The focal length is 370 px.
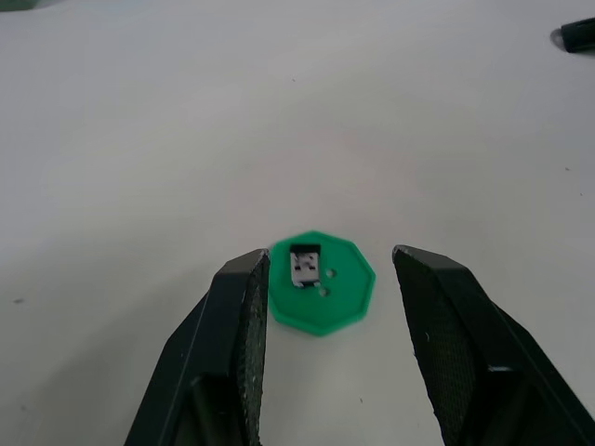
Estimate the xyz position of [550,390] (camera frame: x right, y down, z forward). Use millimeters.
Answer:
(40, 27, 57)

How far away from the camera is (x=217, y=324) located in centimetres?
6.3

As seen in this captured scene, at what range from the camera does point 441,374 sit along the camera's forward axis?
0.234 ft

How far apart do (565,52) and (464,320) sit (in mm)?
408

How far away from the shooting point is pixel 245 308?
0.068 metres

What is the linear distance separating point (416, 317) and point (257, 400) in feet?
0.133

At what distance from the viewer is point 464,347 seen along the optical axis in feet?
0.205

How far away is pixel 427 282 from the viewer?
0.077 meters

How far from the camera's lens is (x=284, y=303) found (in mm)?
150

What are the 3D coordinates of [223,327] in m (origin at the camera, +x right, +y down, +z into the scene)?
(-0.013, 0.018, 0.063)

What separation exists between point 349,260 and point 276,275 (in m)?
0.034

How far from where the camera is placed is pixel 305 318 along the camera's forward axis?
0.145 meters

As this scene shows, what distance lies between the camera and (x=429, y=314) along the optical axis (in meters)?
0.077

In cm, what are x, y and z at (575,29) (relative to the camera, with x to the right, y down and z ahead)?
(25.9, -18.1, 33.6)

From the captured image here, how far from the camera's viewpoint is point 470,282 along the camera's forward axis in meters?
0.071

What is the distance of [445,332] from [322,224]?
122mm
